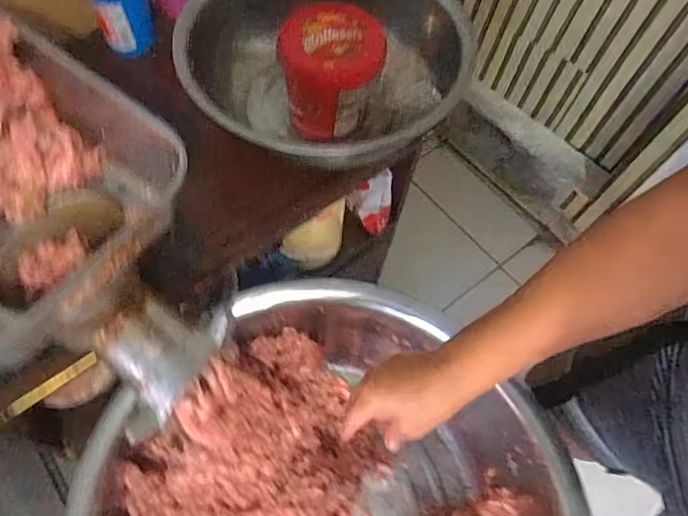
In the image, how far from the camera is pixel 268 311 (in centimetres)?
74.6

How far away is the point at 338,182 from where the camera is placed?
2.517ft

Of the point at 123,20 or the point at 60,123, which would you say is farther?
the point at 123,20

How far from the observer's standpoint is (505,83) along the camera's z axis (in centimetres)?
143.5

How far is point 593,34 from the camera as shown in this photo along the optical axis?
121.3 centimetres

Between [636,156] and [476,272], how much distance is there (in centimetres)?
46.7

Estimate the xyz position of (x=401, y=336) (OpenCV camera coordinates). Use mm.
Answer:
(81, 114, 779)

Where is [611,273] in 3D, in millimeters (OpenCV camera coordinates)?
(199, 11, 416)

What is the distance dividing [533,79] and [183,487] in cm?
125.4

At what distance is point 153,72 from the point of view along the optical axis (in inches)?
32.49

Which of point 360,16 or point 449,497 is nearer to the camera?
point 360,16

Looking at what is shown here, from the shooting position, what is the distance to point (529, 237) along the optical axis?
1480 millimetres

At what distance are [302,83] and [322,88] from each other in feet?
0.087

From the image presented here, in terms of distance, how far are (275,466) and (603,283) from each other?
43.2cm

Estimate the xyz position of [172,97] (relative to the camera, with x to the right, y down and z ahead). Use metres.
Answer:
(-0.305, -0.285, 0.874)

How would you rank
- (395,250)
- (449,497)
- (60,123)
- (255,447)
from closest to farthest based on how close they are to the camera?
(60,123), (255,447), (449,497), (395,250)

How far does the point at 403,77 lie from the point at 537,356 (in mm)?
391

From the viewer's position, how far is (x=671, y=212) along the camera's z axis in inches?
15.24

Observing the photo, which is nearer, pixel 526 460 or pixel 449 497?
pixel 526 460

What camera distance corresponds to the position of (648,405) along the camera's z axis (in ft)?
1.831

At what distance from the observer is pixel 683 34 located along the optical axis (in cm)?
110.0

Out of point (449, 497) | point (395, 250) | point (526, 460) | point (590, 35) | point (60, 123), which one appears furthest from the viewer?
point (395, 250)

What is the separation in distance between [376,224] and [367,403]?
50.5cm
